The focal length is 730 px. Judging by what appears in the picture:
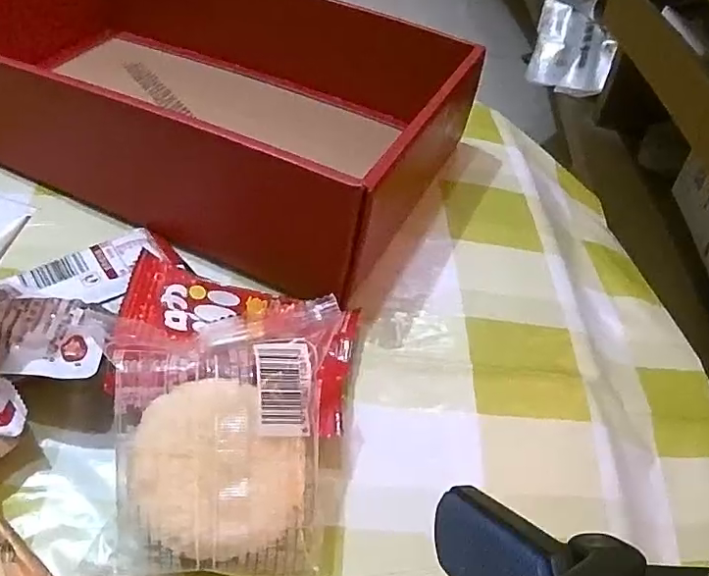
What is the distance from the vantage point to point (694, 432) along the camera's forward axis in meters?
0.336

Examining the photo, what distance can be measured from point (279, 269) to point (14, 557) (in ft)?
0.540

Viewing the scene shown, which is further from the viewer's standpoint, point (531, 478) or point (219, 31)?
point (219, 31)

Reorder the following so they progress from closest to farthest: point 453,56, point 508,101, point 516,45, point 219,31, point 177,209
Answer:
point 177,209, point 453,56, point 219,31, point 508,101, point 516,45

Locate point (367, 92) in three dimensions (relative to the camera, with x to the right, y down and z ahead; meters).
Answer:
(0.011, -0.121, 0.447)

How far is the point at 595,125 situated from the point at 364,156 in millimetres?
496

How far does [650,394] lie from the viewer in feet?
1.140

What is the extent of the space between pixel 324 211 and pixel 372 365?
67 mm

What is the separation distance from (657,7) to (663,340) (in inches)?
16.46

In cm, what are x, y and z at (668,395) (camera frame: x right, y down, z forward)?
(16.5, 5.2, 35.1)

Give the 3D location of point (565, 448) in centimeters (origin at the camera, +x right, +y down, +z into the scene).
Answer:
(9.0, 6.5, 29.2)

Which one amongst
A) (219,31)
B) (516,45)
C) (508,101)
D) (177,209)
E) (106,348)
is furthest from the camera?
(516,45)

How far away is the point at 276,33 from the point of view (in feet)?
1.458

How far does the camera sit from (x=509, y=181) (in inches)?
17.04

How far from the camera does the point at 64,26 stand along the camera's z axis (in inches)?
17.71

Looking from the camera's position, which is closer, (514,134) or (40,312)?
(40,312)

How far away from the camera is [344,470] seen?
26.7 cm

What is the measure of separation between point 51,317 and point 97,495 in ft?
0.225

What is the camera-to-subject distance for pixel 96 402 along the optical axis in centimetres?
26.7

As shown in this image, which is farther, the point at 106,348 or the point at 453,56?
the point at 453,56

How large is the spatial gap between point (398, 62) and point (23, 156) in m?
0.225

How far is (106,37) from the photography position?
48.3cm

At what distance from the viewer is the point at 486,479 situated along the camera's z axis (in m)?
0.275
